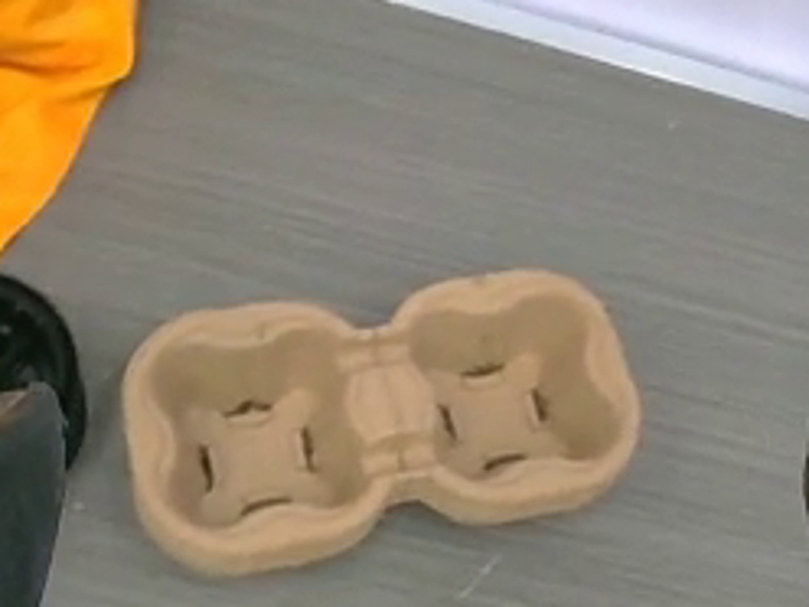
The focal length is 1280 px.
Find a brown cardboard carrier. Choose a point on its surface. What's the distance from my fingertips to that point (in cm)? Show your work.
Where the fingertips would meet: pixel (427, 430), depth ≈ 14.9 cm
Brown cardboard carrier: pixel (285, 422), depth ≈ 56.4 cm
Forward = object depth - fingertip depth = 56.4 - 14.9 = 41.5 cm
Right of the fingertips ≈ -7.0 cm
Down from the fingertips ≈ 4.7 cm
Total distance = sqrt(forward^2 + right^2 + down^2) = sqrt(41.5^2 + (-7.0)^2 + 4.7^2) = 42.3 cm
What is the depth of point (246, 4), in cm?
71.0
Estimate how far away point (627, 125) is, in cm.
71.8
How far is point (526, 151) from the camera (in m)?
0.695
